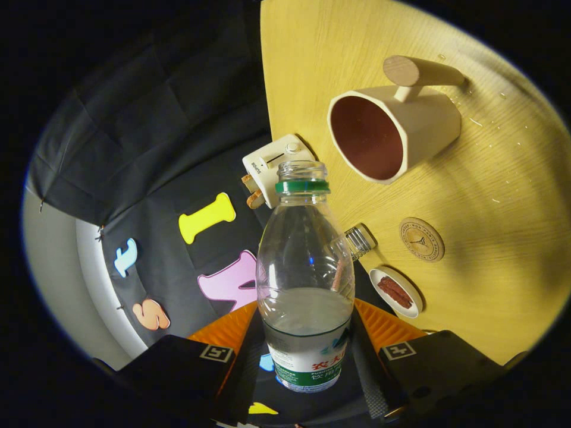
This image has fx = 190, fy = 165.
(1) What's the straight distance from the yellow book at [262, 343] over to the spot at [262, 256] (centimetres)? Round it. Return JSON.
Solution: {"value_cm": null}
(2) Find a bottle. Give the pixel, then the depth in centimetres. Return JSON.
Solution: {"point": [305, 279], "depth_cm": 9}
